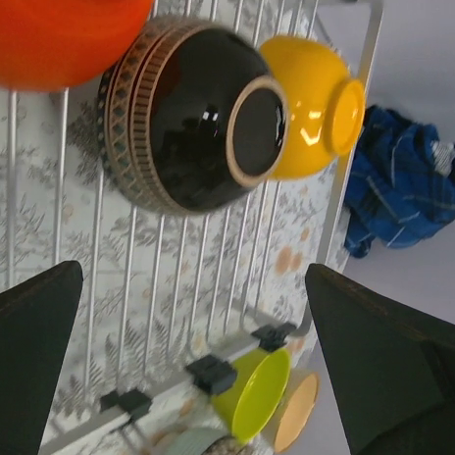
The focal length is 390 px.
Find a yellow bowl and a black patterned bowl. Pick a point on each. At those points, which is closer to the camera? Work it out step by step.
Yellow bowl: pixel (325, 97), depth: about 25.1 cm
Black patterned bowl: pixel (191, 107), depth: about 16.9 cm
Comparison: 16.9 < 25.1
Answer: black patterned bowl
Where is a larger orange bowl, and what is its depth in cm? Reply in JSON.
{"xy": [24, 38], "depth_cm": 12.3}
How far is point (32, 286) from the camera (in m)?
0.115
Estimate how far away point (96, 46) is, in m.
0.139
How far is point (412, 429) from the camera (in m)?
0.077
